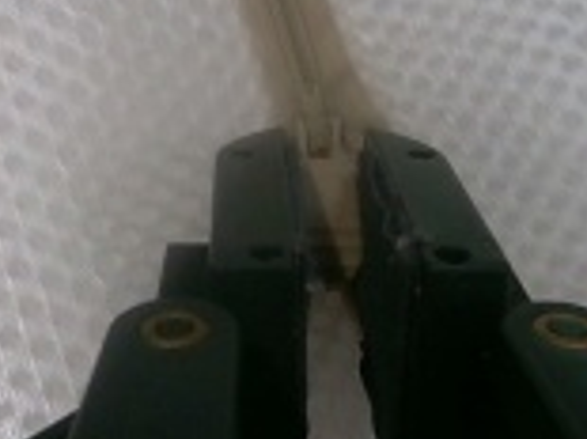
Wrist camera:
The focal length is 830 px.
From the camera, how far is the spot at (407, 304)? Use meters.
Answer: 0.076 meters
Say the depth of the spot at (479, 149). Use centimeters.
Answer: 12.7 centimeters
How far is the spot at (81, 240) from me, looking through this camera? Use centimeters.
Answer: 11.0 centimeters
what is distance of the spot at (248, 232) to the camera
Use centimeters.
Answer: 8.1 centimeters
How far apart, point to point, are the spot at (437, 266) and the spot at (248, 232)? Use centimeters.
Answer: 1.9 centimeters
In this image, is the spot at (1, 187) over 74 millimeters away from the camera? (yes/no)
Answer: yes
